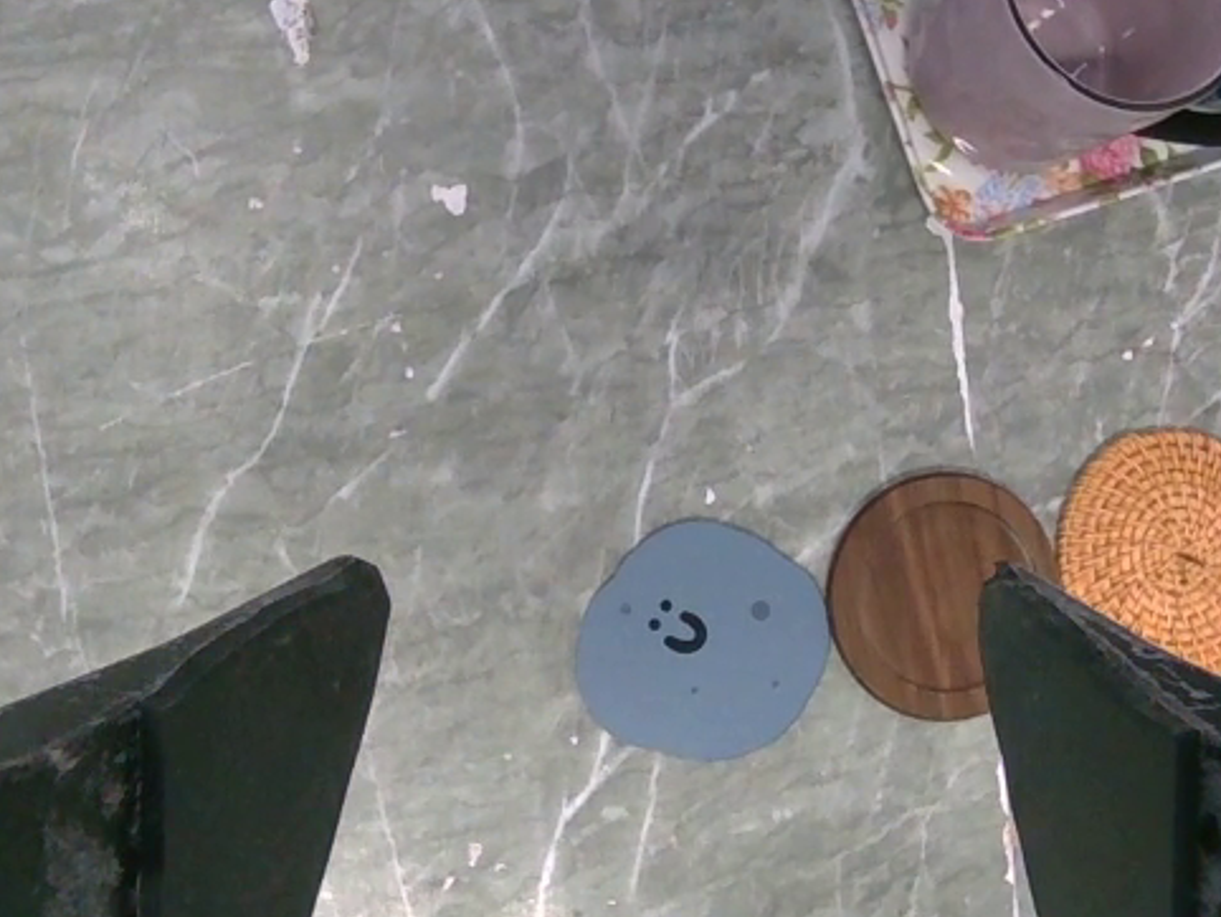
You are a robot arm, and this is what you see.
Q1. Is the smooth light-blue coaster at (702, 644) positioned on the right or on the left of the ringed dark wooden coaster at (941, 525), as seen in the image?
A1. left

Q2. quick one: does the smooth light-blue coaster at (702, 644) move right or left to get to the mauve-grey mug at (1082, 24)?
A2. right

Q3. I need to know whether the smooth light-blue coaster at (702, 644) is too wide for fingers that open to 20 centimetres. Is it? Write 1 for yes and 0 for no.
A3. 0

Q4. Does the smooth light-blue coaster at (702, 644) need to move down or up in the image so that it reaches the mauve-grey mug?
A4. up

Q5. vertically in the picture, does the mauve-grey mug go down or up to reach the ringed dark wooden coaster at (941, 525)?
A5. down

